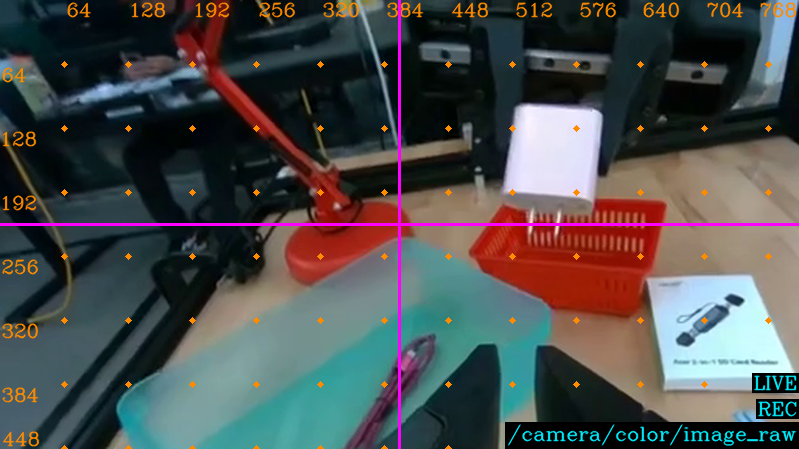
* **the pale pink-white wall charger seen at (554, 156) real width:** 4.1 cm.
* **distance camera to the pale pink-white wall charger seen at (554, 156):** 22.6 cm.
